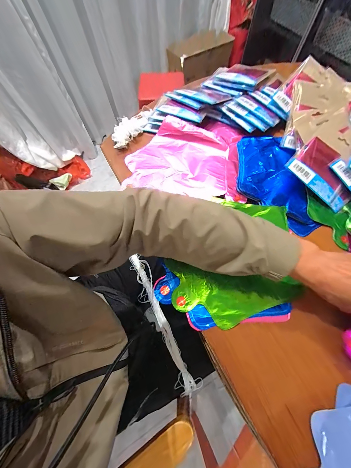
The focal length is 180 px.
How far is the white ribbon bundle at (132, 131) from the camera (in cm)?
46.1
